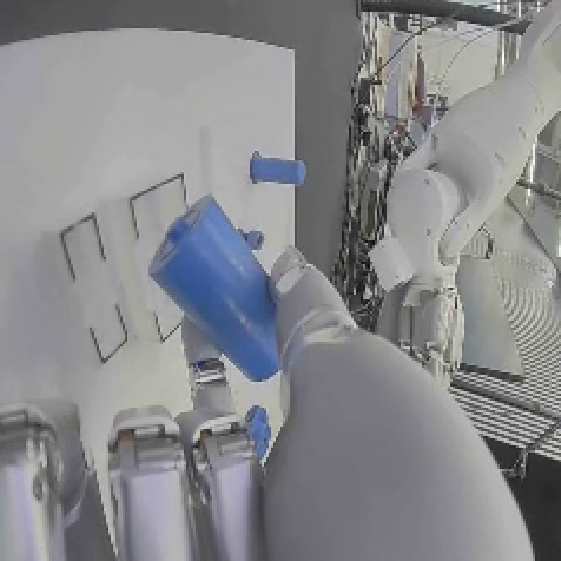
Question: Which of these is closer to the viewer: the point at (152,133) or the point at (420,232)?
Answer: point at (152,133)

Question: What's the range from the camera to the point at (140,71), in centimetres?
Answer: 15.7

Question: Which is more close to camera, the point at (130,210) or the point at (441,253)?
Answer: point at (130,210)

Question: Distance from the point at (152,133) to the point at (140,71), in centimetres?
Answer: 2.9

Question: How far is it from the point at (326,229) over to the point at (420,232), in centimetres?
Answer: 22.4

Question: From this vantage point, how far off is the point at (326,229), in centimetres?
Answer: 53.6

